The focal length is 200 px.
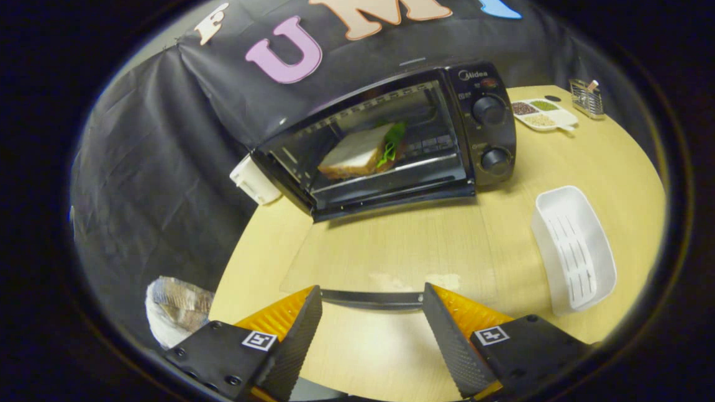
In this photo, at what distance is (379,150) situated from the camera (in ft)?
0.86

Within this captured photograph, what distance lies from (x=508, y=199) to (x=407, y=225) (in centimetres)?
15.2

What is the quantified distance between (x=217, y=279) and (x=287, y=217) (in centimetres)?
59.5

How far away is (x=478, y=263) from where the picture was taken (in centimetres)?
19.7

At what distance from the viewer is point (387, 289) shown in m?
0.24

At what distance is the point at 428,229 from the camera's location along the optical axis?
26.2 centimetres

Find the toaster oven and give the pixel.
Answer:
[394, 138]

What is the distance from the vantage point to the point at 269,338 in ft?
0.20

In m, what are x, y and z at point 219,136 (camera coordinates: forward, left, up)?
(0.724, 0.629, 0.339)

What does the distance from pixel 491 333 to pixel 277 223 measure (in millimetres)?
486

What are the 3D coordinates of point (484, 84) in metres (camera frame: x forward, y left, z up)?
(0.131, -0.114, 0.127)

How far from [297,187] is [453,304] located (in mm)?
296

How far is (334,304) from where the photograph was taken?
25.5 centimetres

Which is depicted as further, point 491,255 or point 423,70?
point 491,255

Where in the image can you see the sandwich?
(361, 153)

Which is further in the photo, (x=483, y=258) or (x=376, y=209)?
(x=376, y=209)

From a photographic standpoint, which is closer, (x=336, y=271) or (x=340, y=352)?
(x=340, y=352)

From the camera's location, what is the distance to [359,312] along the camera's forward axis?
22.8 centimetres

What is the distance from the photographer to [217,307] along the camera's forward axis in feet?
1.41

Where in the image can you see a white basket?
(573,250)

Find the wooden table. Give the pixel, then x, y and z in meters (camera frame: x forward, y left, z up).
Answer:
(405, 250), at (0.263, -0.064, -0.076)
